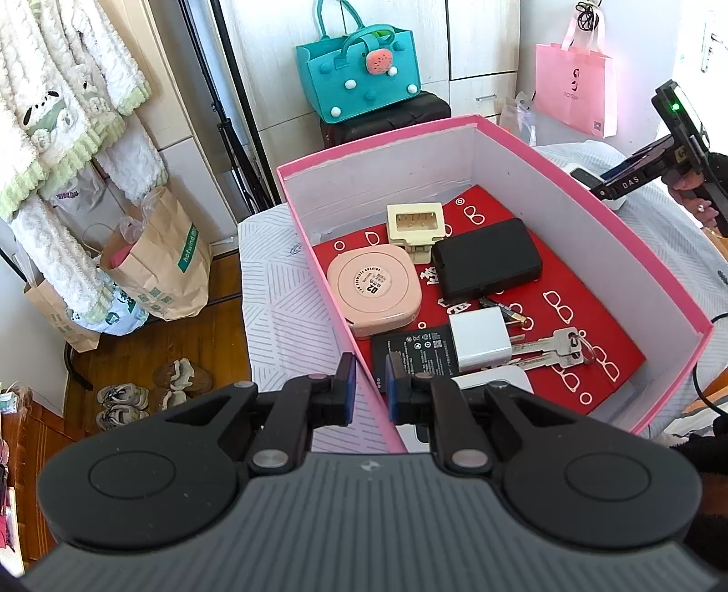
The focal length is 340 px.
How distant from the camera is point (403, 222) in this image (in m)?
0.308

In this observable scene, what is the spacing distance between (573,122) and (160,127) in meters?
1.314

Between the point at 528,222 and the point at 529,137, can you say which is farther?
the point at 529,137

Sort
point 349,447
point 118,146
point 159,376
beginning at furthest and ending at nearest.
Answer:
1. point 159,376
2. point 118,146
3. point 349,447

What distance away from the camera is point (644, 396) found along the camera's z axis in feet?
0.558

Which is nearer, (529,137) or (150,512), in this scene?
(150,512)

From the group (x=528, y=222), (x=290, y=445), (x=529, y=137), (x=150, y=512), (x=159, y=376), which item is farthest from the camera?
(x=529, y=137)

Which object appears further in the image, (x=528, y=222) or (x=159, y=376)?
(x=159, y=376)

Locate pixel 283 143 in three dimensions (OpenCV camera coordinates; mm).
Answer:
(-260, -430, 965)

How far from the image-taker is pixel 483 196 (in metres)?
0.336

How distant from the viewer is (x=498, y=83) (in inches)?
42.85

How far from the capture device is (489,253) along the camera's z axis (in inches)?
10.76

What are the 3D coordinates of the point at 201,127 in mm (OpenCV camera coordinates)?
(-570, -532, 982)

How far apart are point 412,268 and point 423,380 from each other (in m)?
0.178

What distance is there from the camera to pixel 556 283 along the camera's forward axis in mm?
257

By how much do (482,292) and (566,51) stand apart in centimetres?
102.5

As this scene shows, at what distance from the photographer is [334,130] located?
829 mm

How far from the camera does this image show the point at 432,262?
0.305m

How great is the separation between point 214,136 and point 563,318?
1218mm

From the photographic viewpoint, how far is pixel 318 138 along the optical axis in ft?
3.288

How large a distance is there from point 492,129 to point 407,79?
64.7cm

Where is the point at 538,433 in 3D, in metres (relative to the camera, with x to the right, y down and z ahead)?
(0.037, 0.033, 0.062)

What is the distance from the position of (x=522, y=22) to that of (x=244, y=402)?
4.759 ft
